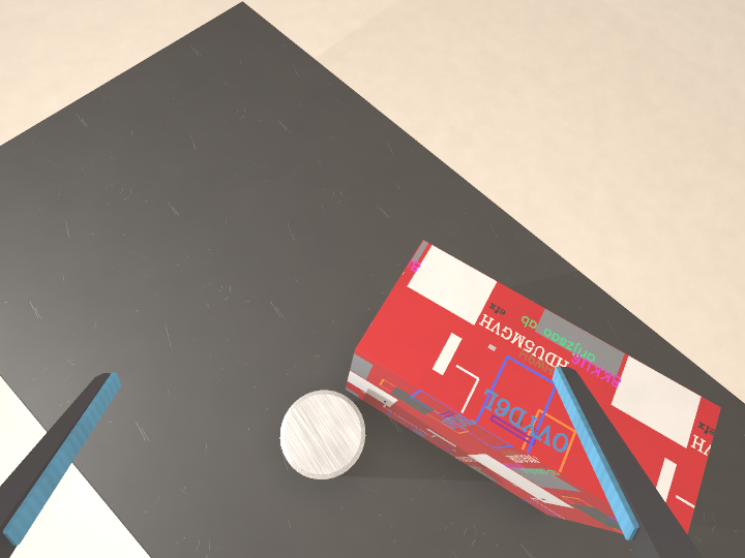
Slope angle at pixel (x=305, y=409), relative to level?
0 deg
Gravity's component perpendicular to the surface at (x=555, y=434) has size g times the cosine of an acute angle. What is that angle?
0 deg
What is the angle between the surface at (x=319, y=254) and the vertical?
90 deg
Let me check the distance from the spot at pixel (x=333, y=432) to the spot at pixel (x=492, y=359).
15.4 centimetres
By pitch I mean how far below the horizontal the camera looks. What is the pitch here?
68 deg
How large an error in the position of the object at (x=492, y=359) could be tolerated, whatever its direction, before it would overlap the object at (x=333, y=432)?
1.9 centimetres
